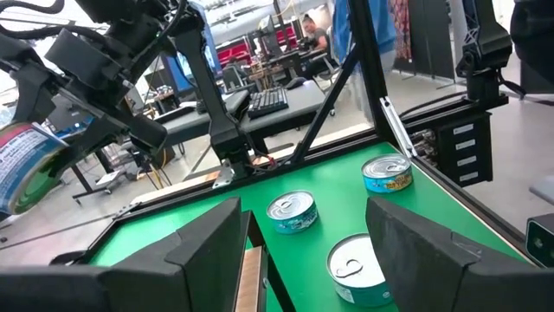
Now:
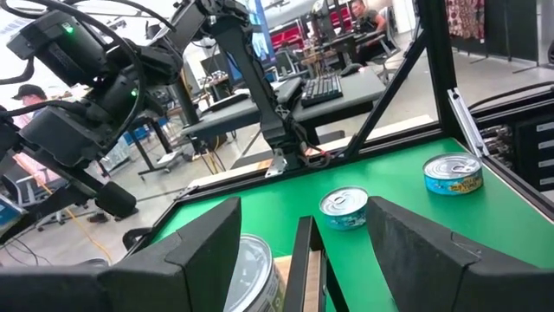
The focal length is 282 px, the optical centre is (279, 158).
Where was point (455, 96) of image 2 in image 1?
[387, 104]
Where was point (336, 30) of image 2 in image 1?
[282, 48]
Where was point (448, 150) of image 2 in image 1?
[383, 152]
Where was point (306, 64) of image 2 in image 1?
[254, 79]
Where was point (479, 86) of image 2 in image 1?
[411, 99]
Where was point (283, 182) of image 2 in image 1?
[231, 192]
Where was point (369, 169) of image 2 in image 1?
[314, 174]
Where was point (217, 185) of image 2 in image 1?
[162, 199]
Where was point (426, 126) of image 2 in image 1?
[363, 132]
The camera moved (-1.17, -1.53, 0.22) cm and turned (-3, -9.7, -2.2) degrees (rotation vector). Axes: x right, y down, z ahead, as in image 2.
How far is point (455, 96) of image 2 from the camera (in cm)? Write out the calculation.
Match in image 1: (387, 104)
Lens distortion: small
Without the rotation = (387, 104) rotated by (3, 9.7, 2.2) degrees = (450, 89)
Shift in y = 89 − 96 = -7 px, too small to triangulate
Estimated depth ≈ 55.6 cm
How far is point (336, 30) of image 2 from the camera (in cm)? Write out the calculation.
Match in image 1: (282, 48)
Lens distortion: small
Without the rotation = (282, 48) rotated by (3, 9.7, 2.2) degrees = (336, 30)
Shift in x = 336 − 336 = 0 px, too small to triangulate
Estimated depth ≈ 367.5 cm
